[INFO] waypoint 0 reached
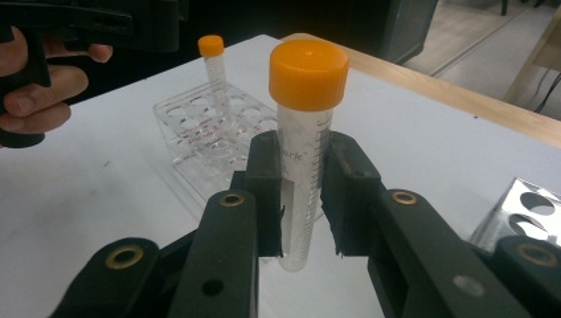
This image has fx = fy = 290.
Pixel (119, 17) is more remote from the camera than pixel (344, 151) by 4.0 cm.
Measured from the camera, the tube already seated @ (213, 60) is 25.1 cm away.
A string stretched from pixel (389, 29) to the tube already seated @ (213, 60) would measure 143.7 cm.
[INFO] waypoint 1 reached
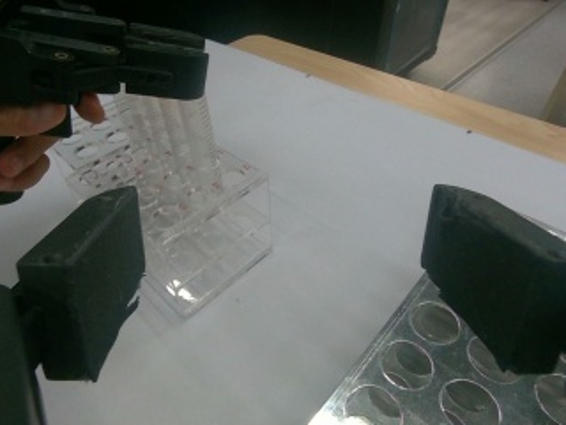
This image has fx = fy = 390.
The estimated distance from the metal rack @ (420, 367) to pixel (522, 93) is 212.8 cm.
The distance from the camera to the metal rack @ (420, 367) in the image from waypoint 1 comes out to 14.6 cm.
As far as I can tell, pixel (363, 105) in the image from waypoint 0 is 38.4 cm from the camera.
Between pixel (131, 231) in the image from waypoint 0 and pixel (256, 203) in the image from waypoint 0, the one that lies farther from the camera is pixel (131, 231) in the image from waypoint 0.
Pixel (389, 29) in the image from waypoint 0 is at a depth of 143.0 cm.
